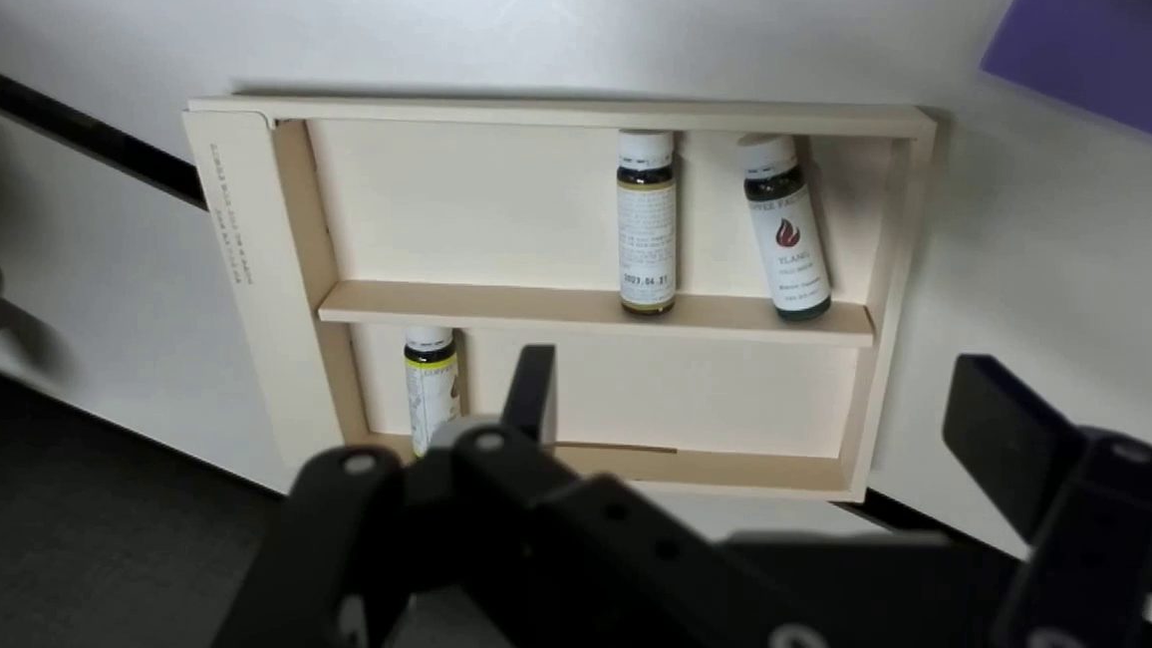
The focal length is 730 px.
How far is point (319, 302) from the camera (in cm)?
33.1
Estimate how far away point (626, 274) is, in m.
0.306
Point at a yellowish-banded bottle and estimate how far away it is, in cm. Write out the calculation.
Location: (647, 239)
Endpoints: (646, 130), (648, 314)
Size in pixels = √((648 - 646)² + (314 - 130)²) = 184 px
Actual size ≈ 7.8 cm
Distance from the camera = focal length · actual size / size in pixels = 730 · 7.8 / 184 = 30.9 cm
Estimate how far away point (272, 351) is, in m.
0.339
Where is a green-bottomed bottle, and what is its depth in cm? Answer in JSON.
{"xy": [790, 239], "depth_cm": 28.8}
